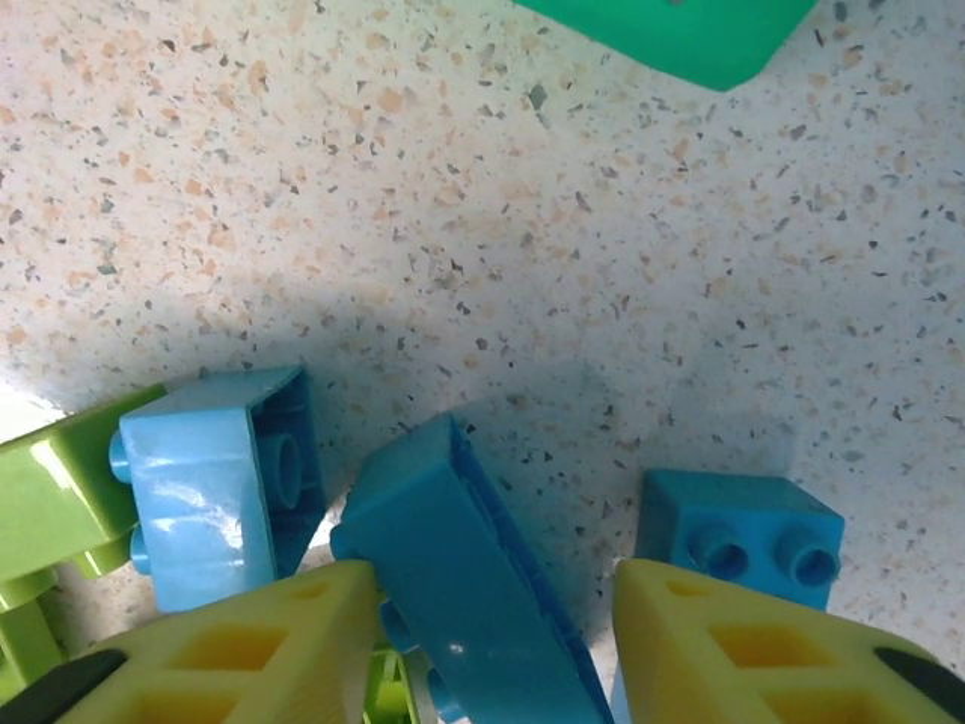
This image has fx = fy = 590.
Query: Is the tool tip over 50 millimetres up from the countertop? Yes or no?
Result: No
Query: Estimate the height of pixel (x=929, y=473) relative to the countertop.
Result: 0 millimetres
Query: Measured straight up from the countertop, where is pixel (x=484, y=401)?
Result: 0 millimetres
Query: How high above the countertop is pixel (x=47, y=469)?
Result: 33 millimetres
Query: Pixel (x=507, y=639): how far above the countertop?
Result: 32 millimetres
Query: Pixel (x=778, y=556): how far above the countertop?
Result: 20 millimetres
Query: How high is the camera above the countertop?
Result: 116 millimetres
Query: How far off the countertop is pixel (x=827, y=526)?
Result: 19 millimetres
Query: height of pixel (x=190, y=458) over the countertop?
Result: 33 millimetres
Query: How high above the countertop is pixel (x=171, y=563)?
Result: 33 millimetres
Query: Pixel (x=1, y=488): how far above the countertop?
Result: 32 millimetres
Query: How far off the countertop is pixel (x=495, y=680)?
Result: 31 millimetres
